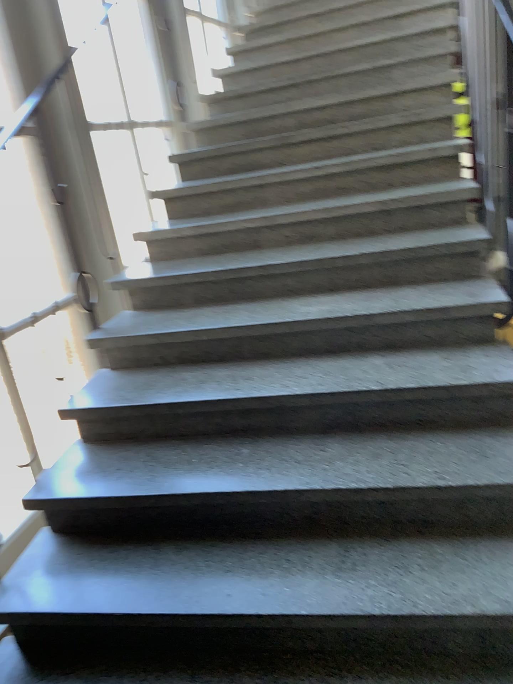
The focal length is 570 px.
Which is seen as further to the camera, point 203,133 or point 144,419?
point 203,133

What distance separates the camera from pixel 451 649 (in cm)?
141

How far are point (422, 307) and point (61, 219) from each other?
6.24 feet

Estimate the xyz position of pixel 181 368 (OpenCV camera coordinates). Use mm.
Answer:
(-291, 135, 2258)

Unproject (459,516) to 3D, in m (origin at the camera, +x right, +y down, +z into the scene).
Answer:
(0.59, 0.52, 1.64)

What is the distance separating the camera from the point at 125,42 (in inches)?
152

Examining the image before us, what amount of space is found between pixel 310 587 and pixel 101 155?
2.16 metres

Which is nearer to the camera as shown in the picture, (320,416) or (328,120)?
(320,416)

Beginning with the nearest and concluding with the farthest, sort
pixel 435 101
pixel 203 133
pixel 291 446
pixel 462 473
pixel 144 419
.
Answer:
pixel 462 473 < pixel 291 446 < pixel 144 419 < pixel 435 101 < pixel 203 133

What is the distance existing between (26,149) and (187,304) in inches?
47.0

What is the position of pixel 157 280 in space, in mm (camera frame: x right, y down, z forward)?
(-440, -243, 2568)

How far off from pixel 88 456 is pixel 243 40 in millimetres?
3350

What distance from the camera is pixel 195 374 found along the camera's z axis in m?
2.19

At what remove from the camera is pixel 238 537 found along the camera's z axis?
1.74 meters

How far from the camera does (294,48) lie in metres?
3.93

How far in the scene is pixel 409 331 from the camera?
2064 millimetres

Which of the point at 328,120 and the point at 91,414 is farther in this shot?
the point at 328,120

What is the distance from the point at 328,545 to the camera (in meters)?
1.64

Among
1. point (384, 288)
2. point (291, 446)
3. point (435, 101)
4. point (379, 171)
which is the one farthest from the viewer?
point (435, 101)

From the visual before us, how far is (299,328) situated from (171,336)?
0.51m

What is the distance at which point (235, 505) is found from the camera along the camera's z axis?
1.76 m

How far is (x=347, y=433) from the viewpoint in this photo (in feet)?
6.22

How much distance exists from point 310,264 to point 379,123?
1.08 metres
